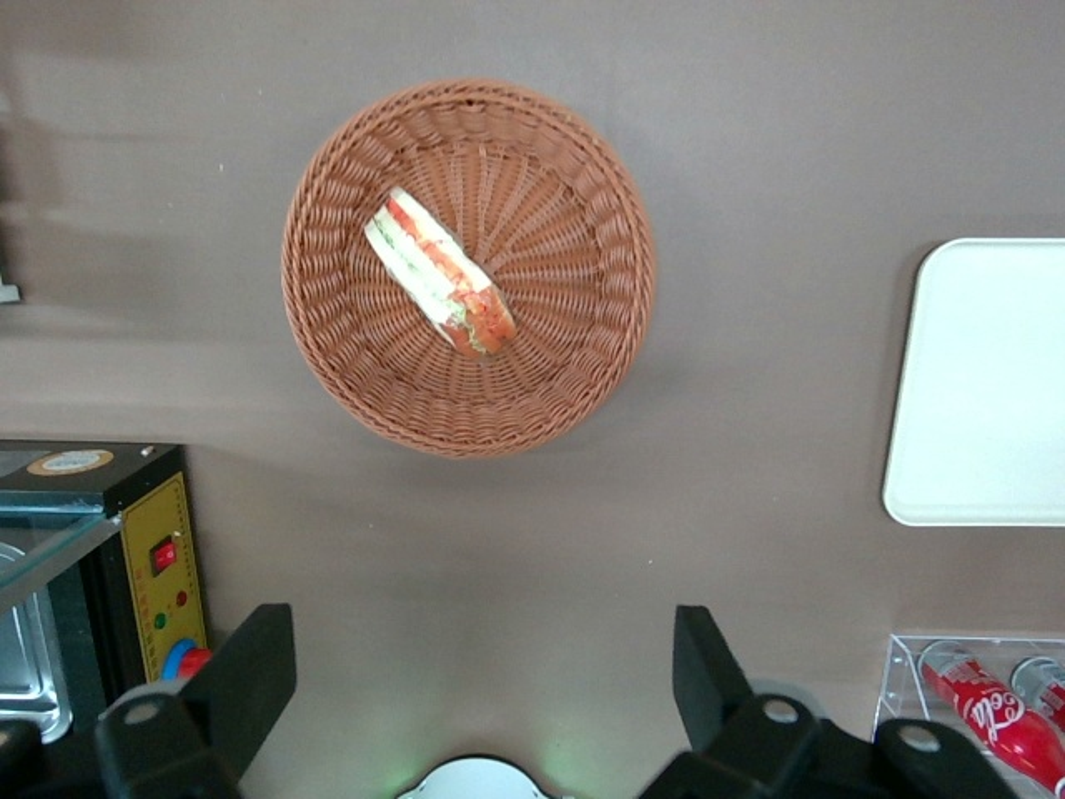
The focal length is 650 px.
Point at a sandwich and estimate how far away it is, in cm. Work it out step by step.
Location: (436, 268)
Edge pixels: (413, 299), (463, 253)
Span in the image = sqrt((463 - 413)^2 + (299 - 253)^2) = 68 px
True span ≈ 4.8 cm
Distance from the camera = focal length * true span / span in the image = 650 * 4.8 / 68 = 45.9 cm
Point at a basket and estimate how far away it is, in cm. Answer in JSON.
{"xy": [568, 357], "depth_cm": 56.0}
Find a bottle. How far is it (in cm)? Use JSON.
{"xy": [982, 709], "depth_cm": 57.6}
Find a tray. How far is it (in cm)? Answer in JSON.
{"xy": [982, 385], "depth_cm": 58.0}
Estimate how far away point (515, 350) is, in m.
0.564
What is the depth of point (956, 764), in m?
0.090
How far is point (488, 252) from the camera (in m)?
0.539
